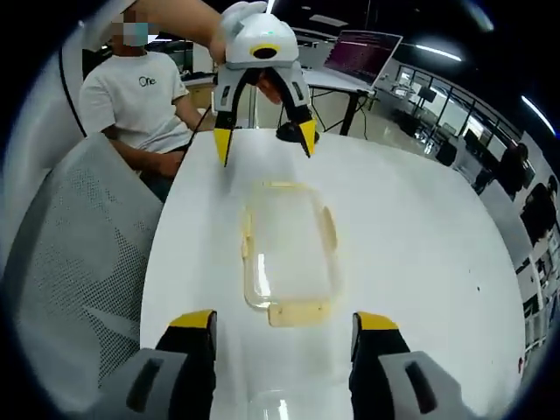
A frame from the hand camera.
(1) Answer this for the image: the surface at (143, 283) closer to the camera than the surface at (421, 269)? Write 1 for yes and 0 for no.
Solution: 1
(2) Answer this for the image: the surface at (373, 155) closer to the camera than the surface at (314, 86)? Write 1 for yes and 0 for no.
Solution: 0
(3) Answer this for the image: the surface at (395, 166) closer to the camera than the surface at (335, 277)? Write 1 for yes and 0 for no.
Solution: 0
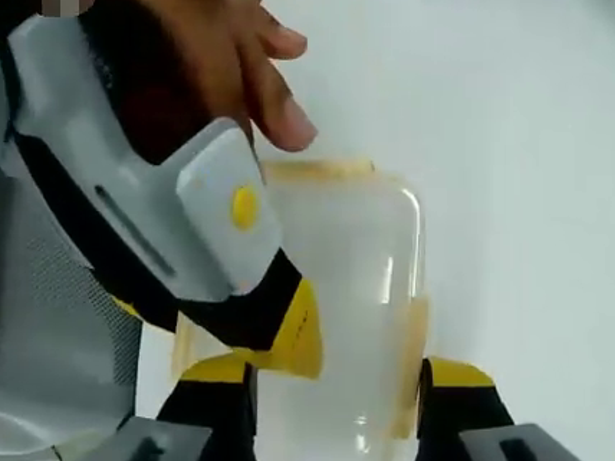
(4) Answer this for the image: the surface at (499, 362) closer to the camera than the surface at (490, 22)? Write 1 for yes and 0 for no.
Solution: 1
(5) Answer this for the image: the surface at (539, 358) closer to the camera than the surface at (260, 157)? Write 1 for yes and 0 for no.
Solution: 1
(6) Answer this for the image: the surface at (454, 297) closer to the camera than the surface at (339, 26)? Write 1 for yes and 0 for no.
Solution: 1
